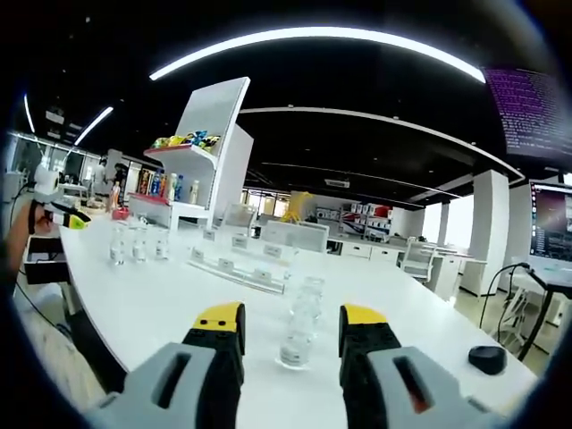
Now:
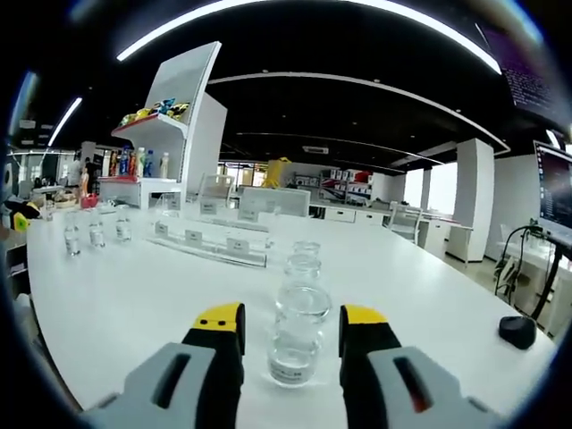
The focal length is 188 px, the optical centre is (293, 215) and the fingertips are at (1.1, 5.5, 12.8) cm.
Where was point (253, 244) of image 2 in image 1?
[275, 275]
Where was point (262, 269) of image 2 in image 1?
[280, 295]
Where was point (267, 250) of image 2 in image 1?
[285, 281]
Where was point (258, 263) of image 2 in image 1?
[277, 290]
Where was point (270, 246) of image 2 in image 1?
[288, 277]
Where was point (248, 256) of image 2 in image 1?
[269, 284]
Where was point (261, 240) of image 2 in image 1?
[281, 272]
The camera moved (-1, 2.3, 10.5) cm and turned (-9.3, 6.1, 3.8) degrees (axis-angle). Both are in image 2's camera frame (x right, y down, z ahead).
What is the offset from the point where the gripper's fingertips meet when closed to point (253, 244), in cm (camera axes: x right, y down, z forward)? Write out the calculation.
In image 1: (275, 275)
Lens distortion: small
Corrected for the turn = (275, 275) rotated by (9.3, -6.1, -3.8) degrees = (259, 245)
Disparity in x = 259 - 253 = 6 px, too small to triangulate
Depth by eye: about 37.5 cm
Right of the camera: about -8.2 cm
Down from the camera: about 5.9 cm
From the fingertips = (right, down, depth) - fingertips = (-8.2, 5.9, 37.5) - (1.1, 5.5, 12.8) = (-9.3, 0.4, 24.7) cm
Between the fingers? no
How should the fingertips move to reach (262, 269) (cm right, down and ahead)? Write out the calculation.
In image 1: (280, 295)
Lens distortion: small
Corrected for the turn = (280, 295) rotated by (9.3, -6.1, -3.8) degrees = (265, 263)
Disparity in y = 263 - 269 = -6 px, too small to triangulate
Depth by eye: about 35.9 cm
Right of the camera: about -6.2 cm
Down from the camera: about 10.7 cm
From the fingertips = (right, down, depth) - fingertips = (-6.2, 10.7, 35.9) - (1.1, 5.5, 12.8) = (-7.3, 5.2, 23.1) cm
Between the fingers? no
